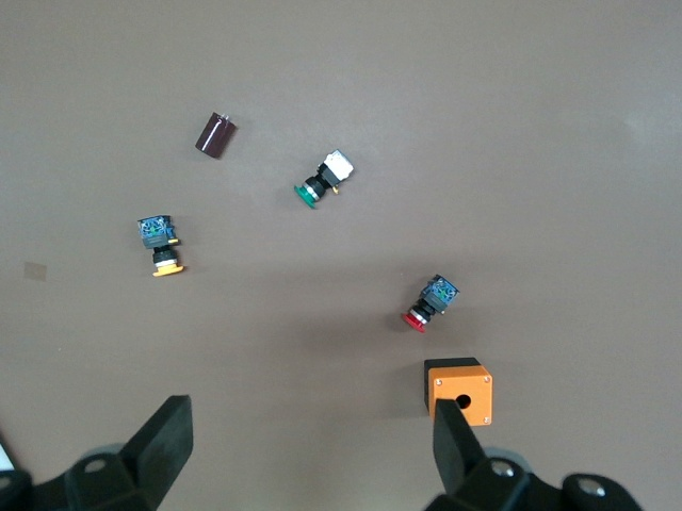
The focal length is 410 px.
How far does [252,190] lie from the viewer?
557mm

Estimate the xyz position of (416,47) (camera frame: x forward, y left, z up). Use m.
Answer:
(0.531, -0.094, 0.272)

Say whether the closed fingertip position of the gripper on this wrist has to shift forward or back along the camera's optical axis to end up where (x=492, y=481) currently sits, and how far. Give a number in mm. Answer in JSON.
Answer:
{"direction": "back", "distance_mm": 64}

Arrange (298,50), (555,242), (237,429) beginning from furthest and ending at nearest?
(237,429)
(555,242)
(298,50)

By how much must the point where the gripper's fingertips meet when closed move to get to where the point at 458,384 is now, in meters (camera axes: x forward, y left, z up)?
(0.375, -0.161, -0.108)

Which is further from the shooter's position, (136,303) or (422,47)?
(136,303)

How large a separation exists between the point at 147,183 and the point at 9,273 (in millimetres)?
237

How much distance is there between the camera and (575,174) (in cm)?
55.8

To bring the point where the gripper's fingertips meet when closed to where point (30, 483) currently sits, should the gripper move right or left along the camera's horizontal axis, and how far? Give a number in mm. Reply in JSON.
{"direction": "left", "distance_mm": 75}

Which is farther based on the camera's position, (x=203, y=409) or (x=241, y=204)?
(x=203, y=409)

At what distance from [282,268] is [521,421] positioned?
0.420m

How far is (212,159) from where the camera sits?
55.0 centimetres

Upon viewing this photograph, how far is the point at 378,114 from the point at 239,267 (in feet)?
0.921

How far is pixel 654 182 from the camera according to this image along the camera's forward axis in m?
0.561

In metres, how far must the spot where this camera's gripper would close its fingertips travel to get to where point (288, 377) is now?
0.455

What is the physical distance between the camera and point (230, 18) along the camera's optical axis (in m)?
0.523

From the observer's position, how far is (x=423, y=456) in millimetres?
619

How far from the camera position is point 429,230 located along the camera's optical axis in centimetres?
56.8

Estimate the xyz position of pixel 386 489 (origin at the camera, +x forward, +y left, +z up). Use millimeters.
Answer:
(627, -65, -356)

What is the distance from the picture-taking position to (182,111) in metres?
0.540

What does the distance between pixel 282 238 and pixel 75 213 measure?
0.939ft

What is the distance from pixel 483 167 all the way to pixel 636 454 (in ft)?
1.633

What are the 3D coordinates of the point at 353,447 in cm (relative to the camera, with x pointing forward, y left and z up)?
(61.6, -1.4, -28.6)

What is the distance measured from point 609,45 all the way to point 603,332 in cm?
39.3

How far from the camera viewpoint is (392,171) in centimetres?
55.5

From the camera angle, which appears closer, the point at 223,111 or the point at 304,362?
the point at 223,111

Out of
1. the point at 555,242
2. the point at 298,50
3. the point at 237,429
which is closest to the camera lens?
the point at 298,50
